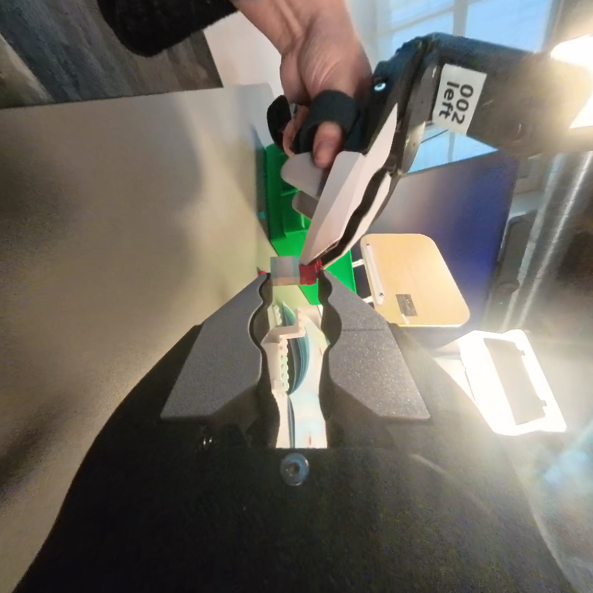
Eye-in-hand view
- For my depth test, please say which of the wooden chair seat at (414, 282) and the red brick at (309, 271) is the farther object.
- the wooden chair seat
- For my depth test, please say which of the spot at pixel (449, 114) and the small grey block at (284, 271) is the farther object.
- the spot at pixel (449, 114)
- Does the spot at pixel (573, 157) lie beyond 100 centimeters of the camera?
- yep
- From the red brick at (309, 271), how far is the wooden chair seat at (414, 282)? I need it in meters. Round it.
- 0.63 meters
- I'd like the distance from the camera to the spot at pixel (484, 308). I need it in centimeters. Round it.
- 193 centimeters
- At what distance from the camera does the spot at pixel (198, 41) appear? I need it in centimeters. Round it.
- 181 centimeters
